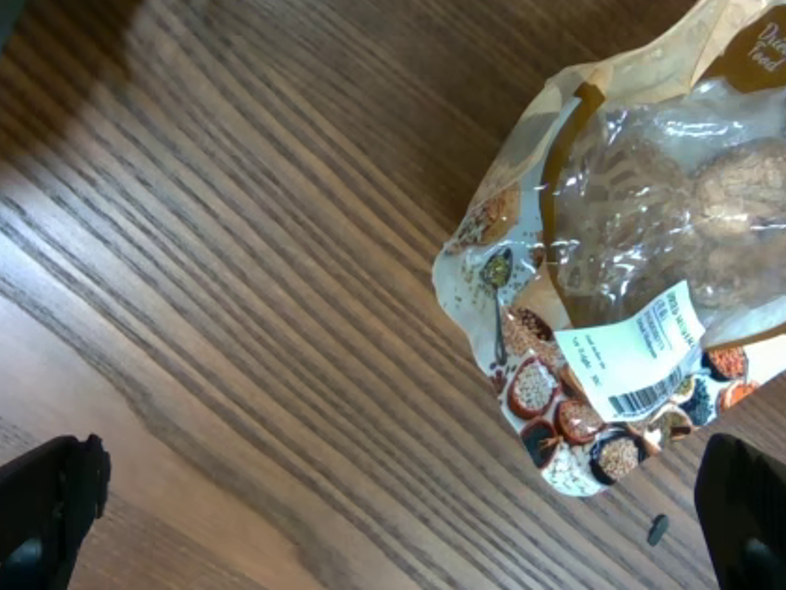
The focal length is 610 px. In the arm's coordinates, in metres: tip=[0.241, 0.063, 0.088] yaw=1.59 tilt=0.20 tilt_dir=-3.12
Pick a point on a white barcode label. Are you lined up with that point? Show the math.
White barcode label: at (633, 356)
Spot straight below the gripper: (395, 277)
Offset right in the picture ≈ 0.069 m
Offset up in the picture ≈ -0.015 m
Picture right, in the arm's axes = (cos(yaw), sin(yaw)) = (cos(1.59), sin(1.59)) = (-0.019, 1.000)
Picture up, in the arm's axes = (-sin(yaw), cos(yaw)) = (-1.000, -0.019)
Move = offset right × picture right + offset up × picture up = 0.069 × (-0.019, 1.000) + (-0.015) × (-1.000, -0.019) = (0.014, 0.069) m
Goal = tip + move = (0.241, 0.063) + (0.014, 0.069) = (0.255, 0.132) m
Length of the move = √(0.014² + 0.069²) = 0.070 m
Lined up (within 0.02 m)? 0.070 ≥ 0.02, so no
